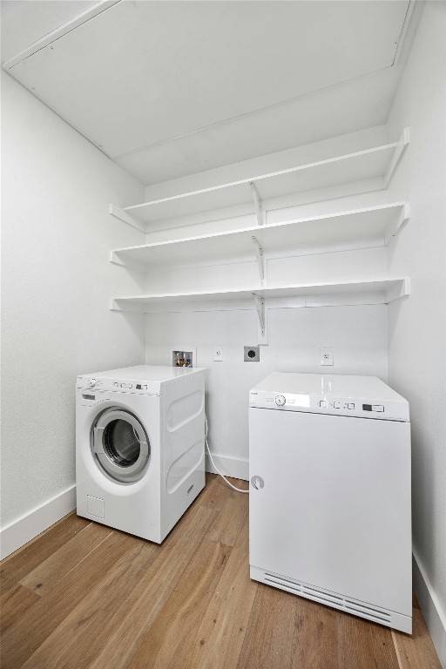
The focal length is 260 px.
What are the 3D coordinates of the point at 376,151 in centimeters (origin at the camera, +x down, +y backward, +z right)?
(-87, -123, 73)

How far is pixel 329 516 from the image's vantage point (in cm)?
94

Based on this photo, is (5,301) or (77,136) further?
(77,136)

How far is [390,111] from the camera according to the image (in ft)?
4.48

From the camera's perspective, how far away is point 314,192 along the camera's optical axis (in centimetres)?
161

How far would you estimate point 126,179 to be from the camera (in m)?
1.91

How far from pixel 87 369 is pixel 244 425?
108 cm

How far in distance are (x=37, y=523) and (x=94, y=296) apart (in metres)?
1.24

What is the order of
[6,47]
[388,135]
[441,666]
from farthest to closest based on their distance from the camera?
[388,135] > [6,47] > [441,666]

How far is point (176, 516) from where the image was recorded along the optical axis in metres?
1.36

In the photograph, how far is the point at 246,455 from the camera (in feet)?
5.84

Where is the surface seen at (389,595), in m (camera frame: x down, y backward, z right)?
(0.87, -0.87, 0.56)

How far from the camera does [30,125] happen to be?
130cm

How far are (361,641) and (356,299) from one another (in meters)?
1.43

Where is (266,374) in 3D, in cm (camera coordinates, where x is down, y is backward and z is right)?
(26, -172, 29)

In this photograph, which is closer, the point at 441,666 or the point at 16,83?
the point at 441,666

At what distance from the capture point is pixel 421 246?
100cm

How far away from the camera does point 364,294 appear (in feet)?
4.95

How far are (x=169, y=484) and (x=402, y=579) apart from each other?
97 cm

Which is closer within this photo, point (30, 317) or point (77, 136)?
point (30, 317)

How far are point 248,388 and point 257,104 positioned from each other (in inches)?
64.1

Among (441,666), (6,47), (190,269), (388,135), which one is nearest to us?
(441,666)

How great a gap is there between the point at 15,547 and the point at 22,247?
4.60 ft
